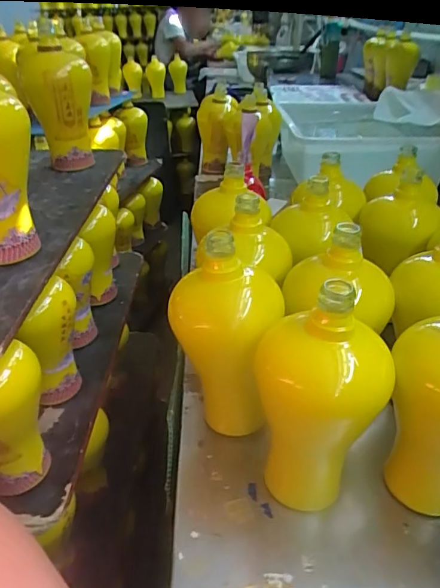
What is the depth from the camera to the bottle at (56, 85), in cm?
67.5
